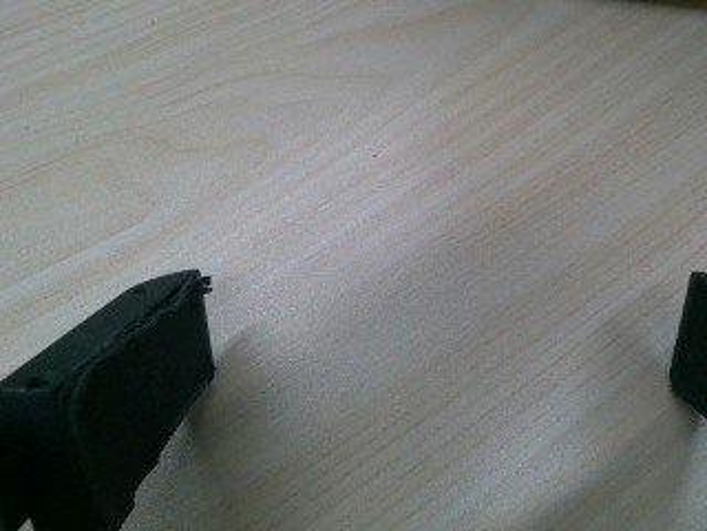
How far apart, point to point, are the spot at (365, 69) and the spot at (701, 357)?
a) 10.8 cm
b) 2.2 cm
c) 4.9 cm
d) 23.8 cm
a
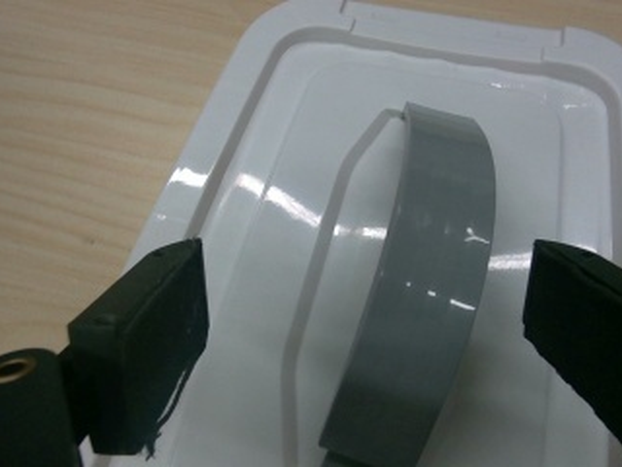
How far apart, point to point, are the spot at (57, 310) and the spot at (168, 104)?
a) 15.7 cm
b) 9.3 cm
b
